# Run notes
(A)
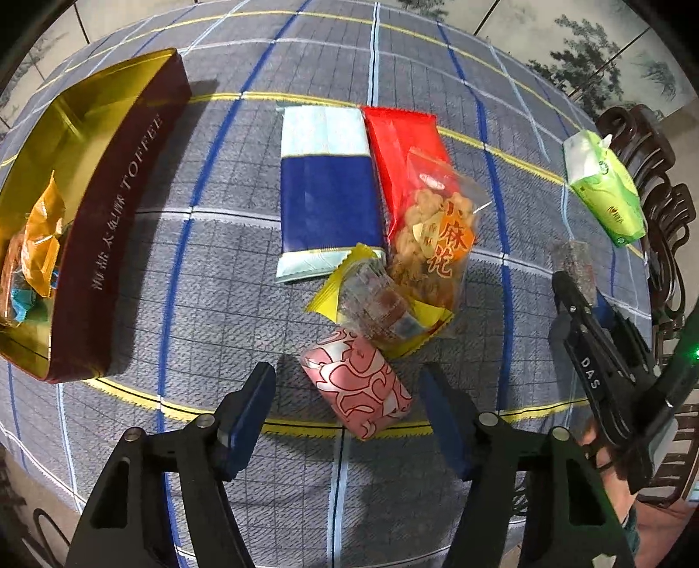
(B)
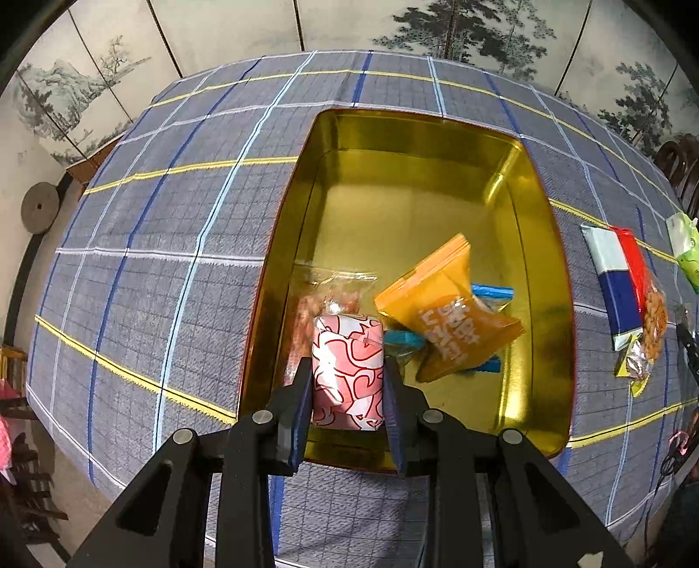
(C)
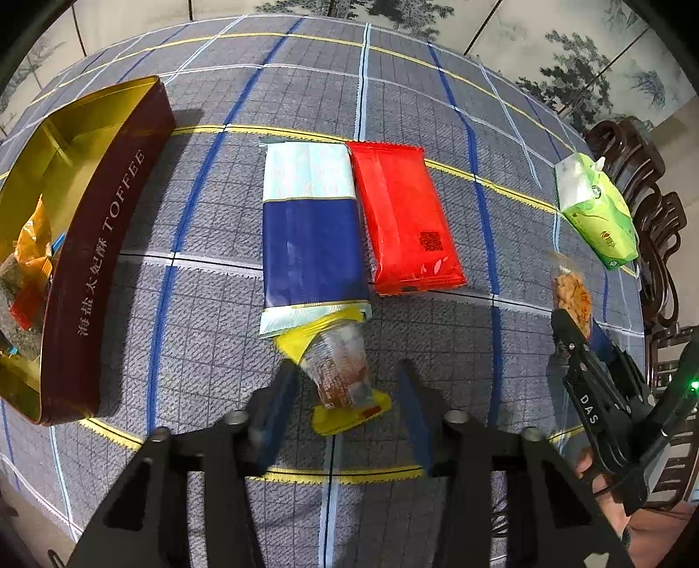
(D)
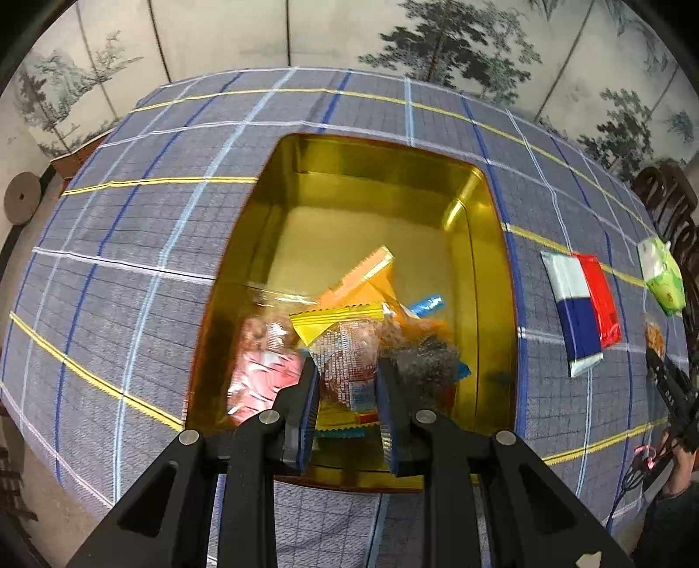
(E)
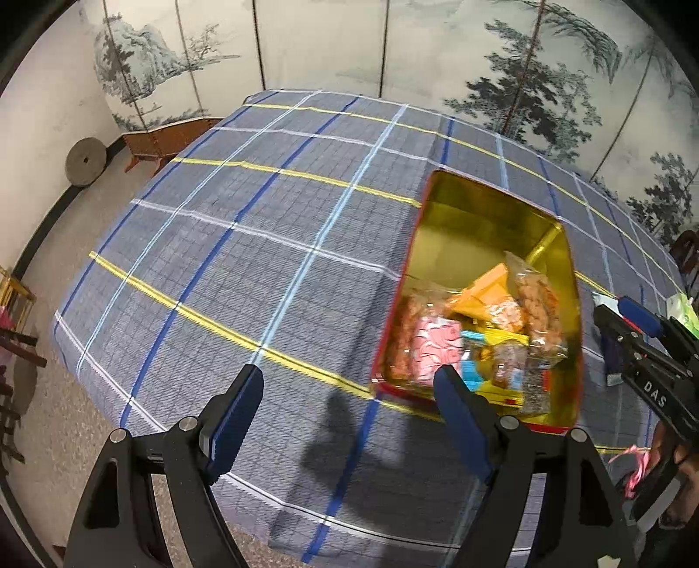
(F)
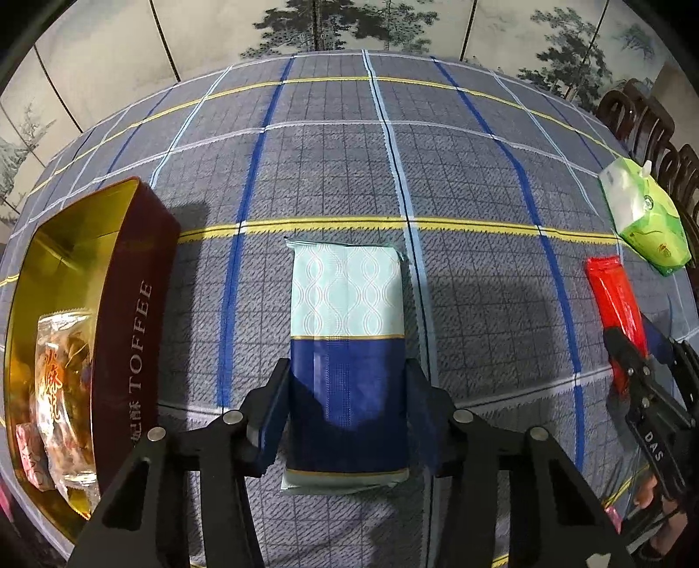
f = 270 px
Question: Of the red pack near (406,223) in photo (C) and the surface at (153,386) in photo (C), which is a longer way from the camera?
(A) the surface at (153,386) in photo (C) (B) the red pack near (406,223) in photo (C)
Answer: B

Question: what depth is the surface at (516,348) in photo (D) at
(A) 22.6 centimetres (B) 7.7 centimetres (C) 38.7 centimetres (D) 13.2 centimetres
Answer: D

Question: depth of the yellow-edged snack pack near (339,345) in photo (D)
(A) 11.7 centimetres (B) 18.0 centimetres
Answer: A

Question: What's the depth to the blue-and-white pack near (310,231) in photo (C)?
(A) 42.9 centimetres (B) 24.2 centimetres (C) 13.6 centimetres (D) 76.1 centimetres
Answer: C

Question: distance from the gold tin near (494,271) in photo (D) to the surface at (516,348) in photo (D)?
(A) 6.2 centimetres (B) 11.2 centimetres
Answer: A

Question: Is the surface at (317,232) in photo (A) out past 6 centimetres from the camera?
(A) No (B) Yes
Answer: B

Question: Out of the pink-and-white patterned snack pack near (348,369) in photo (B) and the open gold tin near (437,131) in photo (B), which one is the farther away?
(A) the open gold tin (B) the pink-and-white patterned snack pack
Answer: A

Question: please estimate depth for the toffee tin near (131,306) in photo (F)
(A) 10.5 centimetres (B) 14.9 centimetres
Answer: A

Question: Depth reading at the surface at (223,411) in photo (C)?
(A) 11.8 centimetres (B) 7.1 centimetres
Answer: A

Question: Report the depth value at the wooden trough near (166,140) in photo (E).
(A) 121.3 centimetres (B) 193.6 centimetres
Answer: A

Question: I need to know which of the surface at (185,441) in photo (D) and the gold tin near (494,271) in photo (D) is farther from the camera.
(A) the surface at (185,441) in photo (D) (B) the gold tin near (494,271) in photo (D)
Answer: B

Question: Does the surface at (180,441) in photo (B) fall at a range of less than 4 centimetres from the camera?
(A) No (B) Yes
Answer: A

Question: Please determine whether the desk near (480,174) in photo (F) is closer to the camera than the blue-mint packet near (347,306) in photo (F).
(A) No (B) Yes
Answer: A

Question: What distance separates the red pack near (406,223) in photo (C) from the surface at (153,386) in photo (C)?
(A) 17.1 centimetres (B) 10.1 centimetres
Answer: A

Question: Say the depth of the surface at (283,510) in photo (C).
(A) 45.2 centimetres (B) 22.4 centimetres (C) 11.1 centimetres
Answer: C

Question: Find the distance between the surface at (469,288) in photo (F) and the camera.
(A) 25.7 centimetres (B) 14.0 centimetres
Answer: B

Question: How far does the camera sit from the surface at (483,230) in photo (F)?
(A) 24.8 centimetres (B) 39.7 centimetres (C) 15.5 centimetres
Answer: C

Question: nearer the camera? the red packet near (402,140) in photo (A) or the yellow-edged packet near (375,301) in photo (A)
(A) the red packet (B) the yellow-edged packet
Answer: B

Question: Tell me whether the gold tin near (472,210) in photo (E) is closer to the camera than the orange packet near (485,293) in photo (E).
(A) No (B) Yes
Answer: A

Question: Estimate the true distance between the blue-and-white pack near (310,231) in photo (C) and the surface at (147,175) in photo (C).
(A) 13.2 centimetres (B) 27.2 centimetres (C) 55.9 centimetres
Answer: A

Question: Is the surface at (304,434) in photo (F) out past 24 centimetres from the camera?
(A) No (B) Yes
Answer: A

